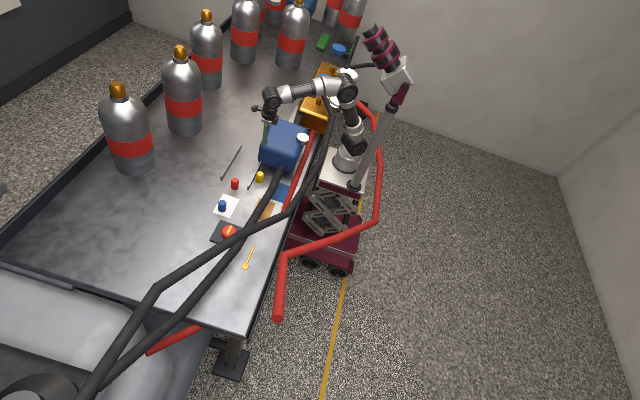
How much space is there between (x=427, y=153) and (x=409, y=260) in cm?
150.7

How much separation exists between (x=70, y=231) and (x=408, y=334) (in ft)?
7.083

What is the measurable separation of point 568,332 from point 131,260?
10.864ft

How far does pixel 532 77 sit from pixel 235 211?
336.2 cm

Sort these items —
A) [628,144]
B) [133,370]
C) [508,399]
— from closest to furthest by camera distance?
[133,370], [508,399], [628,144]

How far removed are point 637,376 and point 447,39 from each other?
3.280 meters

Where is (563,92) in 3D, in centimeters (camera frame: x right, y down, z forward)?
(250.4, -110.6, 343.3)

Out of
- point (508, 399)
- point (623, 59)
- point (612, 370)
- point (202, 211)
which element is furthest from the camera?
point (623, 59)

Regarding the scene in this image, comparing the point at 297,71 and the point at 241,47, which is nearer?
the point at 241,47

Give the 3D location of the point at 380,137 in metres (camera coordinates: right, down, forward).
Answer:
(0.289, -0.298, 1.592)

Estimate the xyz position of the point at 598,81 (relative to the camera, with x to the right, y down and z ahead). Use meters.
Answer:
(2.739, -1.166, 3.283)

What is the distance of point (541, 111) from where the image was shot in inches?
142.82

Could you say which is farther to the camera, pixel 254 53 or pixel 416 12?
pixel 416 12

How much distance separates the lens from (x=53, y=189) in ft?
4.834

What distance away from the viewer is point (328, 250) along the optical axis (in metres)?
2.448

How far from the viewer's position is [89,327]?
1225 mm

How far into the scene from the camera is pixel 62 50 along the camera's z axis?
3158 mm

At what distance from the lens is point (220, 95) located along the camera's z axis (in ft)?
7.253

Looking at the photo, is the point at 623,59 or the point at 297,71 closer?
the point at 297,71

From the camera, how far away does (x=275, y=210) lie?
5.772 ft

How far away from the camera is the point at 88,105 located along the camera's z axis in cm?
298.9

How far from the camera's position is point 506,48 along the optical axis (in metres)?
3.254

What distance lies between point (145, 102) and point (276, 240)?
45.13 inches
